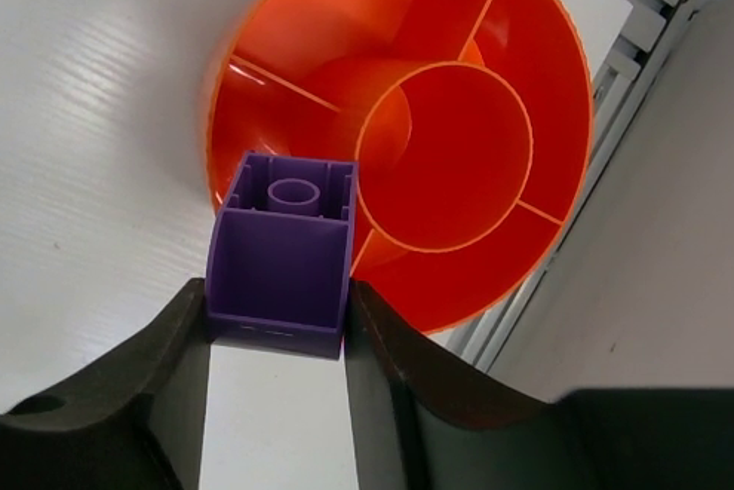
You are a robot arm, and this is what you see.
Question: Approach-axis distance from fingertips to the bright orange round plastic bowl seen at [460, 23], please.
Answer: 5 inches

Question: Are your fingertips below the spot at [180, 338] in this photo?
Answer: no

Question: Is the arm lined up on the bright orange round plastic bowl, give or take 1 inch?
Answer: no

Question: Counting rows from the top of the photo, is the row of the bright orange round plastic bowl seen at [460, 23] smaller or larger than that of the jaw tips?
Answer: smaller

